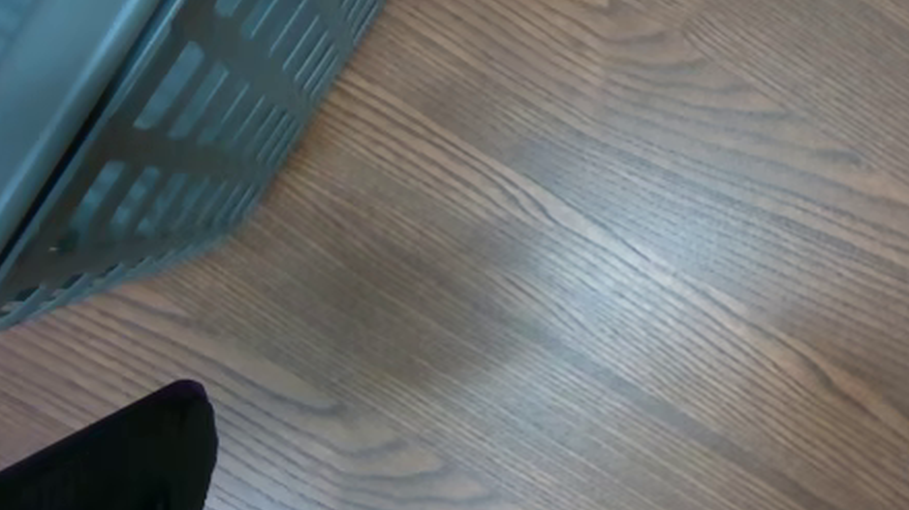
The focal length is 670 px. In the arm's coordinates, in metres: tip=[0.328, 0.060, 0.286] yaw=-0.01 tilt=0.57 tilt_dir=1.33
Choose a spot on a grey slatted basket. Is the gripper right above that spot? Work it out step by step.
Grey slatted basket: at (89, 160)
Where the gripper would land: (477, 293)
Gap right in the image ~ -0.095 m
Gap up in the image ~ 0.044 m
Image right, in the arm's axes = (cos(yaw), sin(yaw)) = (cos(-0.01), sin(-0.01)) = (1.000, -0.010)
Image up, in the arm's axes = (-sin(yaw), cos(yaw)) = (0.010, 1.000)
Move = gap right * image right + gap up * image up = -0.095 * (1.000, -0.010) + 0.044 * (0.010, 1.000) = (-0.095, 0.045) m
Target = tip + move = (0.328, 0.060) + (-0.095, 0.045) = (0.233, 0.105) m
Length of the move = sqrt((-0.095)**2 + 0.045**2) = 0.105 m
Lined up (within 0.02 m)? 0.105 >= 0.02, so no
